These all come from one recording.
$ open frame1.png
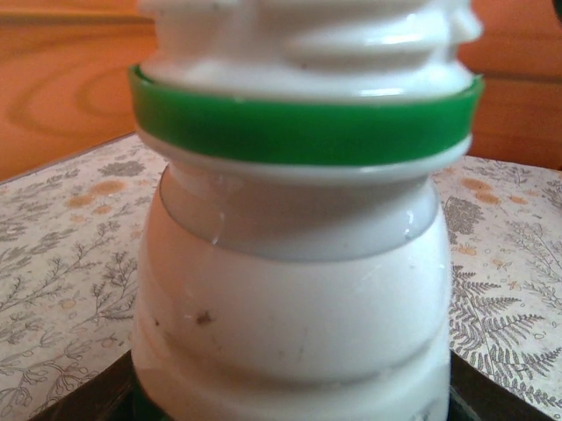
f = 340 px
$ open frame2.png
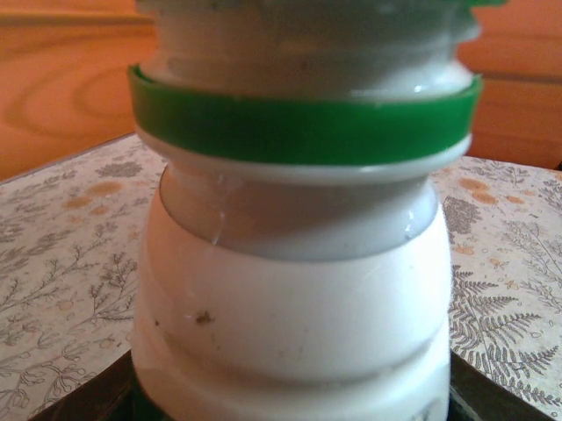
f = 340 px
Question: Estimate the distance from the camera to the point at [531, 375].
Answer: 0.217 m.

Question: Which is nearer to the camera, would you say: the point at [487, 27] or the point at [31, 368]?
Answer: The point at [31, 368].

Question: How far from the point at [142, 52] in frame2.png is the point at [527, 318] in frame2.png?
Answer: 0.712 m.

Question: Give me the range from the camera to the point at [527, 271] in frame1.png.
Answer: 0.309 m.

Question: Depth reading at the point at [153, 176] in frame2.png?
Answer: 0.457 m.

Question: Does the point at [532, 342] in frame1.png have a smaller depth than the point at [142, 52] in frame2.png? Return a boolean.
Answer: True

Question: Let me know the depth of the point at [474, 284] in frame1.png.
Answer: 0.291 m.

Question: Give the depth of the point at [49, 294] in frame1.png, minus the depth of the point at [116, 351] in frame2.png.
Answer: 0.042 m.

